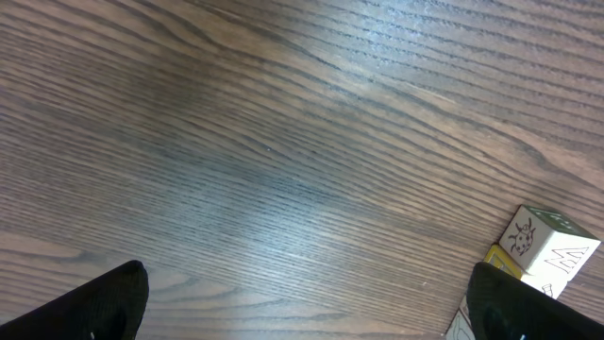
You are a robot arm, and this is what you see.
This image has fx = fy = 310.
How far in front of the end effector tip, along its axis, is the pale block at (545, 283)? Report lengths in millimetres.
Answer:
about 61 millimetres
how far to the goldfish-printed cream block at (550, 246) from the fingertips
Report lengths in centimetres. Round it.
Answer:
about 16 centimetres
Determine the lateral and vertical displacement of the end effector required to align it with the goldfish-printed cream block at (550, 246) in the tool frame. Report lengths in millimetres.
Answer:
138 millimetres to the right, then 39 millimetres down
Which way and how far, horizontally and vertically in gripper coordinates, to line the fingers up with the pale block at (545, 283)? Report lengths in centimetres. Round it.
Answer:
14 centimetres to the right, then 7 centimetres down
